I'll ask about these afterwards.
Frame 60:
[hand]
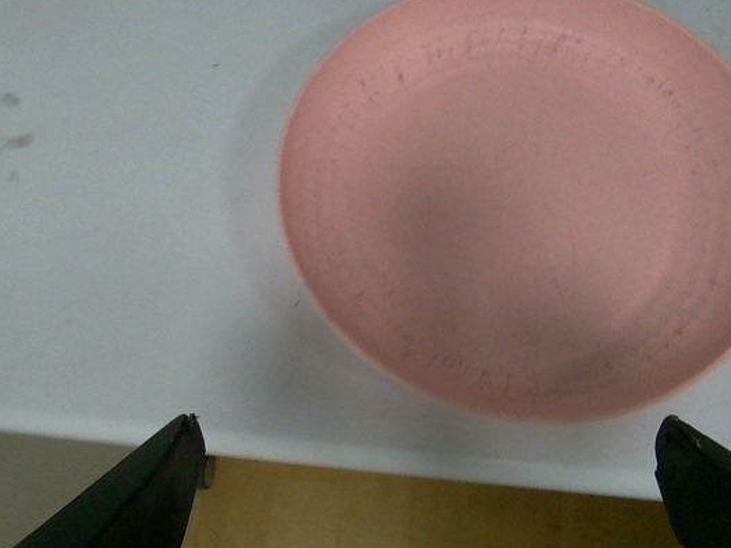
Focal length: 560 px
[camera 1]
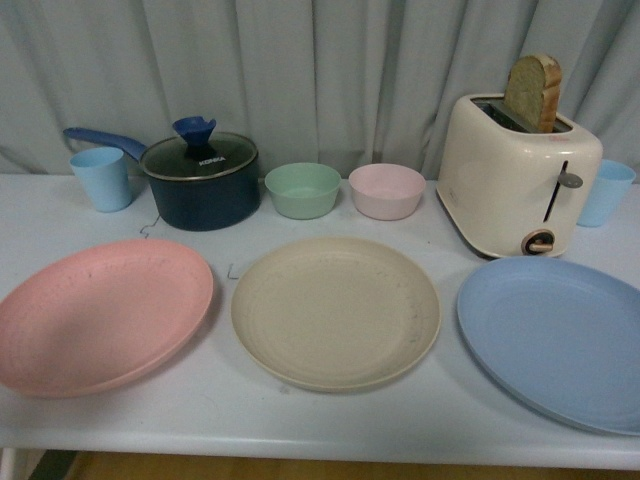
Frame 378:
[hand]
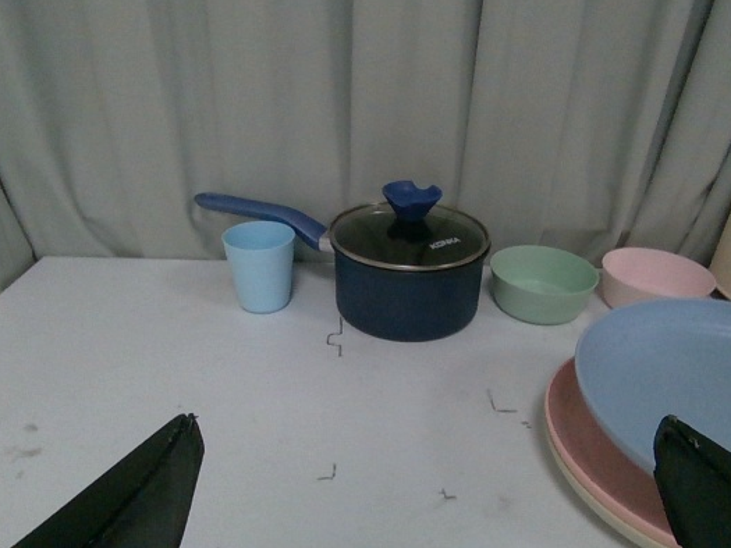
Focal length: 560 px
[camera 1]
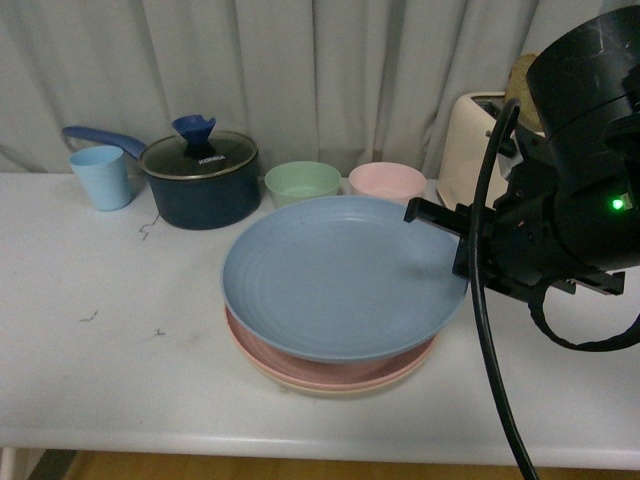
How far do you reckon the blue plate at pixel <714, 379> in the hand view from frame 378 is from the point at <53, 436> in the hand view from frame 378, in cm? 53.6cm
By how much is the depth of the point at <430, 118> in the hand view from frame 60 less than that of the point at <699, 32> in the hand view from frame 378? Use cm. 27.7cm
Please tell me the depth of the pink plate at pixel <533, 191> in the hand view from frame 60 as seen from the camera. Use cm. 27.5cm
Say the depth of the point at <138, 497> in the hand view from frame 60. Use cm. 7.6cm
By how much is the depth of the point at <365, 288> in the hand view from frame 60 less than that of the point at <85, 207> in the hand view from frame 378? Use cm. 42.8cm
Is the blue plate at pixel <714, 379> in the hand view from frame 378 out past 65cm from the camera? no
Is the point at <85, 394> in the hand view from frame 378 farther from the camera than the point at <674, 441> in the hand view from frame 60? yes
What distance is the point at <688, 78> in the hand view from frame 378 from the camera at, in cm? 58.4cm
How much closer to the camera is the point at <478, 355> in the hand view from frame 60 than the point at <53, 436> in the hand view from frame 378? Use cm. 20.5cm
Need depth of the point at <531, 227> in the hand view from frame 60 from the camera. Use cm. 26.8cm
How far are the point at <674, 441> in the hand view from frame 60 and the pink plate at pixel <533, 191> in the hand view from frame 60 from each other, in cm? 19.7cm
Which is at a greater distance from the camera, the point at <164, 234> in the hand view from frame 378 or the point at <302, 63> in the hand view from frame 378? the point at <164, 234> in the hand view from frame 378
